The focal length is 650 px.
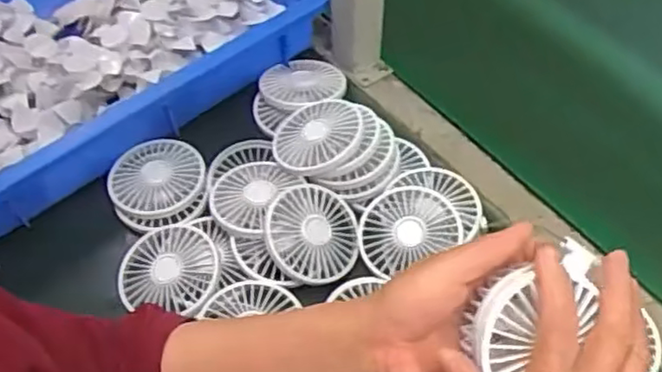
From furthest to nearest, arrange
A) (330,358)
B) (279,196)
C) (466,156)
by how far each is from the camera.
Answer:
(466,156) → (279,196) → (330,358)

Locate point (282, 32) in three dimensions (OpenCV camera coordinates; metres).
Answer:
(-0.050, -0.157, 0.665)

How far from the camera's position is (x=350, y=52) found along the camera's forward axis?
766mm

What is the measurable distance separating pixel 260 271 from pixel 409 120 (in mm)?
226

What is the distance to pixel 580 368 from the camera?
356 mm

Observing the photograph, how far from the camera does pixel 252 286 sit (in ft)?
1.81

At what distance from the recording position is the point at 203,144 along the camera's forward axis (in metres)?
0.65

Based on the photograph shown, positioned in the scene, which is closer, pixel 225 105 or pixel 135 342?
pixel 135 342

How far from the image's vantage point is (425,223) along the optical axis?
567mm

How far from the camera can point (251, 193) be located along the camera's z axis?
59.2 cm

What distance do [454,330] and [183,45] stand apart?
42.7 cm

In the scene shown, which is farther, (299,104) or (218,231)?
(299,104)

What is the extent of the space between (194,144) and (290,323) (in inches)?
11.43

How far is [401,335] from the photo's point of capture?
377mm

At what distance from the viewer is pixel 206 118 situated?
0.68m

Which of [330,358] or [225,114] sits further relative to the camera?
[225,114]

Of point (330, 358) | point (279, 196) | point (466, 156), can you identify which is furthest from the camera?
point (466, 156)

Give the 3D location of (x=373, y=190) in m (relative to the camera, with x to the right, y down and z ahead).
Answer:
(0.040, 0.004, 0.603)

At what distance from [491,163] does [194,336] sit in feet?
1.12

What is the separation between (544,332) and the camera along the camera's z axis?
353mm

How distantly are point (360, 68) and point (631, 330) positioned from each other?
0.42 m

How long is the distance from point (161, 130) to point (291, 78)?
0.15 meters

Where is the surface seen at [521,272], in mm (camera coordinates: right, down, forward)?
(111, 50, 381)
